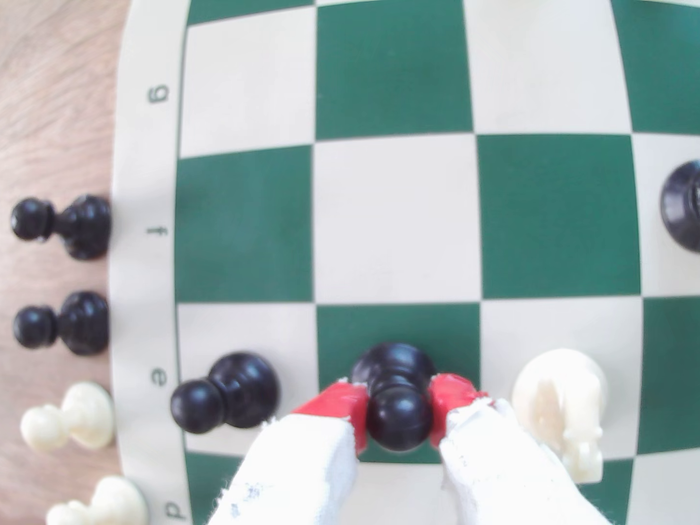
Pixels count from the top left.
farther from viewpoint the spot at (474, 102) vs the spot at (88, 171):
The spot at (88, 171).
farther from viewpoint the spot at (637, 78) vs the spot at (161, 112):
The spot at (161, 112).
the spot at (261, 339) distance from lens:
5.5 in.
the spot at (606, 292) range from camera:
4.8 in.
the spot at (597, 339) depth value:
4.8 in.
